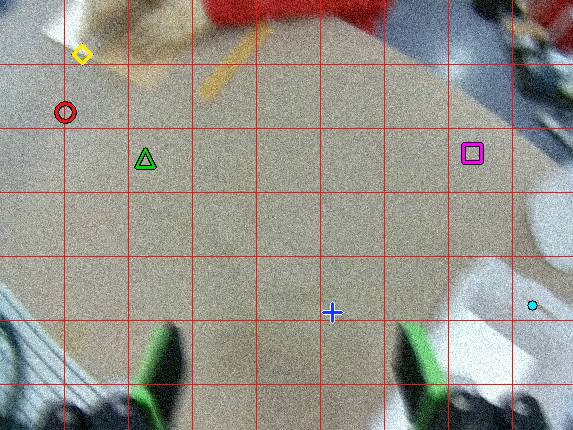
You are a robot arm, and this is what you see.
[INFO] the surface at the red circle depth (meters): 0.483
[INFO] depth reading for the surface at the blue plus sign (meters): 0.414
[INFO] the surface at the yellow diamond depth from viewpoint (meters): 0.510
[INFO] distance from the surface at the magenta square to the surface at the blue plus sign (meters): 0.280
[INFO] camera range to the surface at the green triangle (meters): 0.462
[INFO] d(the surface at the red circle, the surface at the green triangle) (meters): 0.166
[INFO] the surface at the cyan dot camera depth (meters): 0.366
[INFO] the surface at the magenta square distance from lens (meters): 0.465
